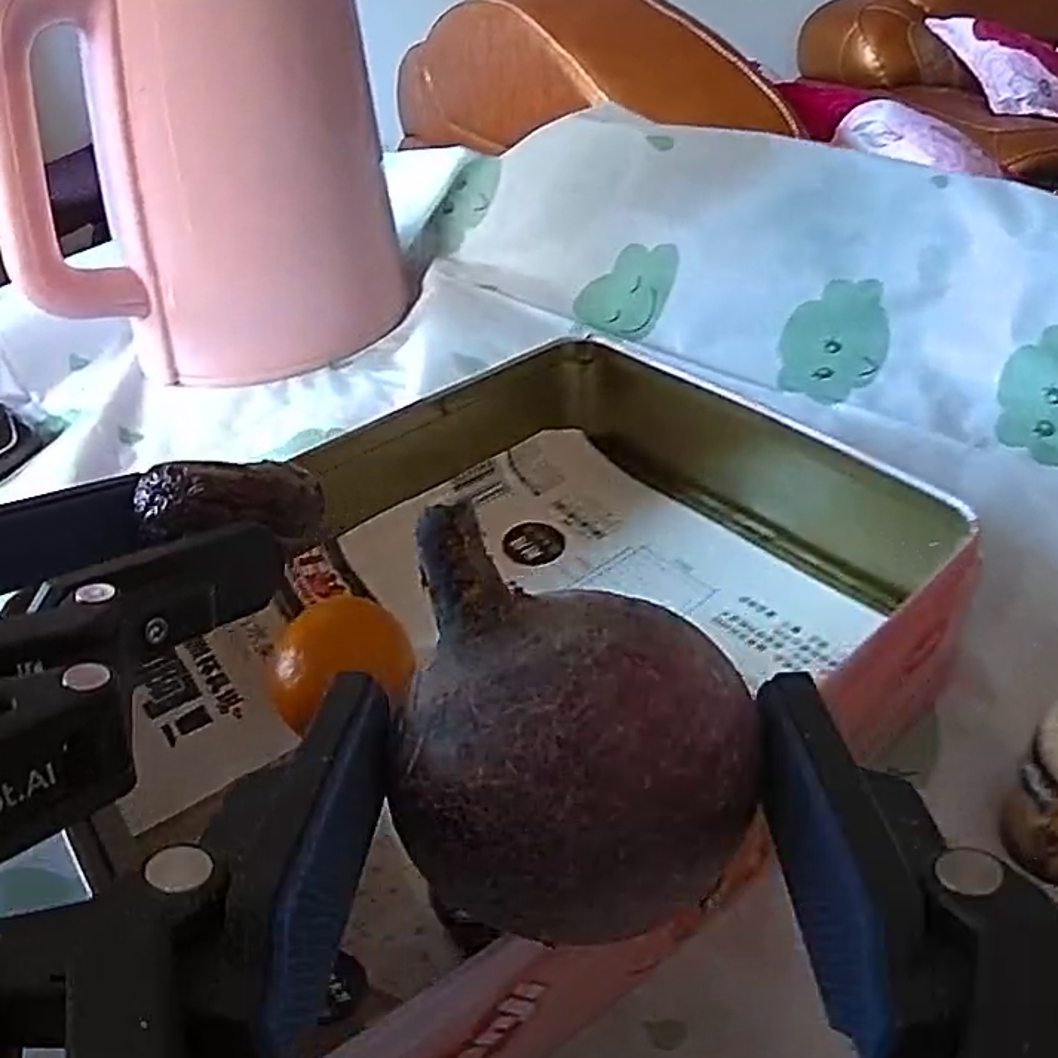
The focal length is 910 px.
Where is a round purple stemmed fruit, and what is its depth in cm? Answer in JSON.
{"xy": [575, 772], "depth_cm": 9.4}
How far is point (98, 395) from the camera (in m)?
0.383
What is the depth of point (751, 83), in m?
1.190
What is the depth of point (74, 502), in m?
0.171
